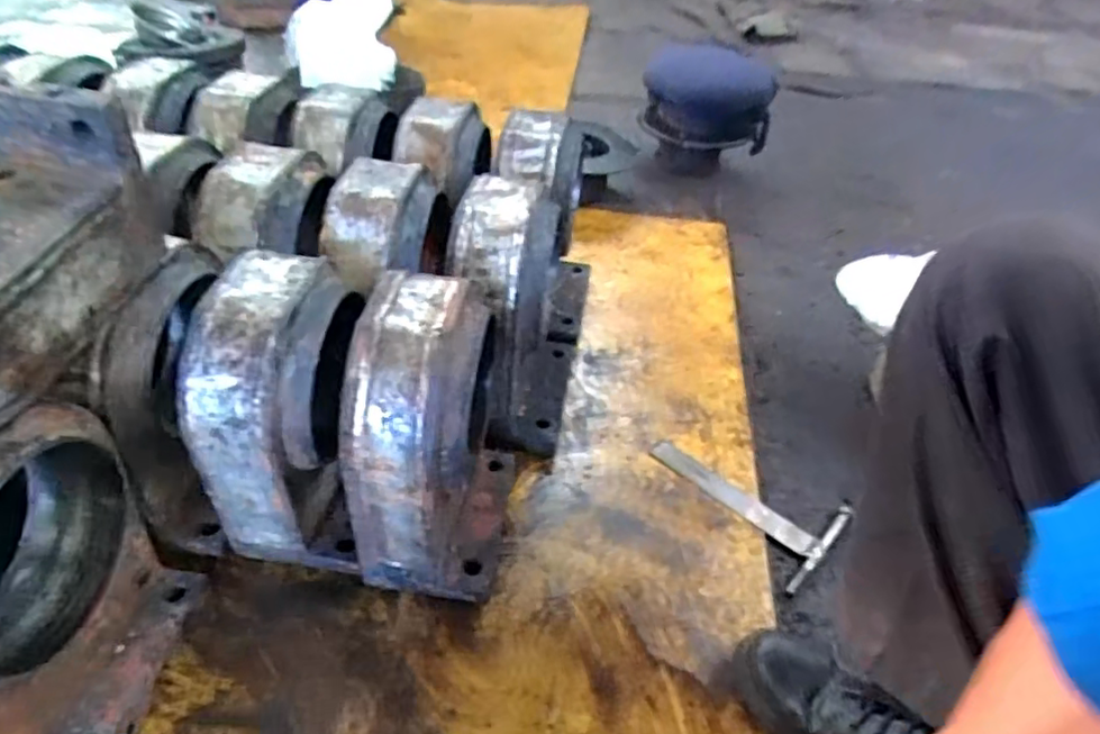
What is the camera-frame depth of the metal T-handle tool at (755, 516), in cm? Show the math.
Edge pixels: (656, 442), (798, 591)
Real span parallel to the image plane ≈ 25.9 cm
Span in the image = √((798 - 656)² + (591 - 442)²) = 206 px
Focal length ≈ 690 px
Distance from the camera = focal length × real span / span in the image = 690 × 25.9 / 206 = 86.8 cm
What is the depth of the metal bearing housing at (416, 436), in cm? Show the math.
Edge pixels: (431, 274), (431, 596)
Real span parallel to the image plane ≈ 32.6 cm
Span in the image = 596 - 274 = 322 px
Distance from the camera = focal length × real span / span in the image = 690 × 32.6 / 322 = 69.9 cm
